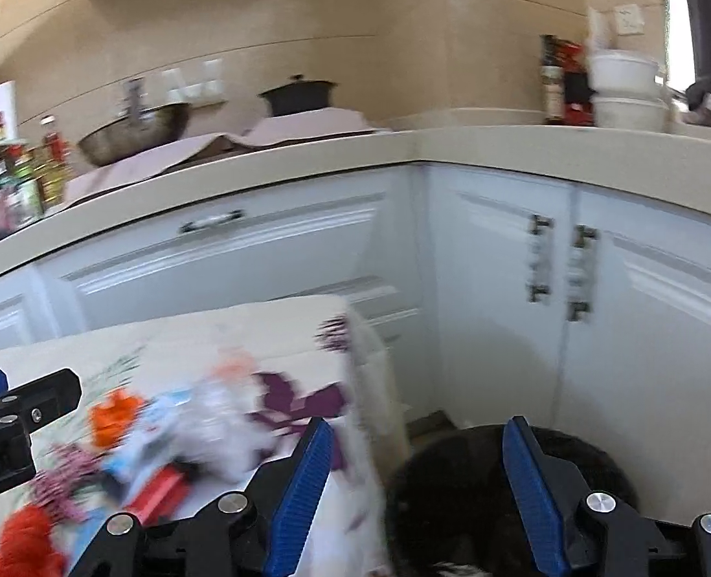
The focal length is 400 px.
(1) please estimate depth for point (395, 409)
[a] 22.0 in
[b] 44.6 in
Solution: a
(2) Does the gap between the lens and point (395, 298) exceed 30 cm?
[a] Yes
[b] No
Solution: a
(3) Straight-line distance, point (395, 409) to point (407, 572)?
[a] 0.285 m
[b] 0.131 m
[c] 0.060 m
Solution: a
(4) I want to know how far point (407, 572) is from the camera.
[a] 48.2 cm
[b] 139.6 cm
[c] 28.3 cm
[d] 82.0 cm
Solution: c
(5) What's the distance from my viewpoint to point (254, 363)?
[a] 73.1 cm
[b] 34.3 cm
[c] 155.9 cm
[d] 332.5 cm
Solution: b
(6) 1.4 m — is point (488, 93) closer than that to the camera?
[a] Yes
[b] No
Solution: a
